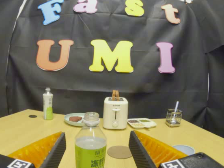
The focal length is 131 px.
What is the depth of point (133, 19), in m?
0.973
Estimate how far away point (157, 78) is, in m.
0.941
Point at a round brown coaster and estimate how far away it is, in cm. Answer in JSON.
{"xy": [119, 152], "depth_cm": 36.4}
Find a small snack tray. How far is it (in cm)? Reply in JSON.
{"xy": [141, 123], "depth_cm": 66.5}
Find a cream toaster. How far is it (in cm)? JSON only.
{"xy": [115, 112], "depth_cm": 60.3}
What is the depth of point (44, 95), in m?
0.678
